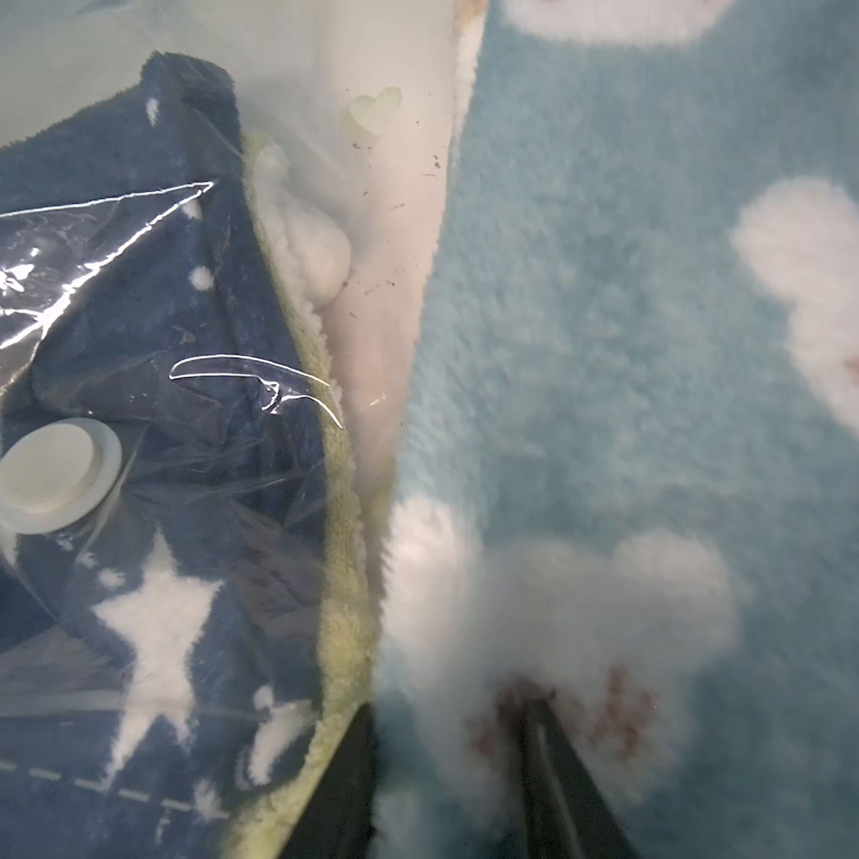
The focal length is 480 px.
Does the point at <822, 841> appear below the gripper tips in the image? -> Yes.
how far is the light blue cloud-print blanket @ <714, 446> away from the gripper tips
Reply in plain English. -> The separation between the fingertips and the light blue cloud-print blanket @ <714, 446> measures 7.3 cm.
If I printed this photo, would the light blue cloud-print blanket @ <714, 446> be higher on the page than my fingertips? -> Yes.
